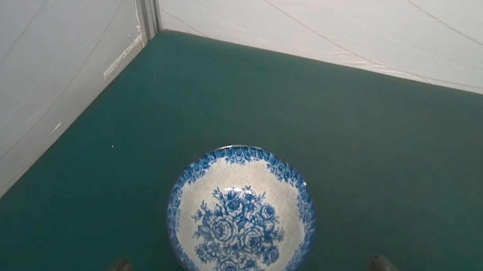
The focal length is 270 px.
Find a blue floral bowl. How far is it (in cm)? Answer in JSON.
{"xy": [239, 210], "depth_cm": 25.6}
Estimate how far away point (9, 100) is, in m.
0.28
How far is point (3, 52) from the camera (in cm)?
26.6
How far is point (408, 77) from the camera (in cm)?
46.8
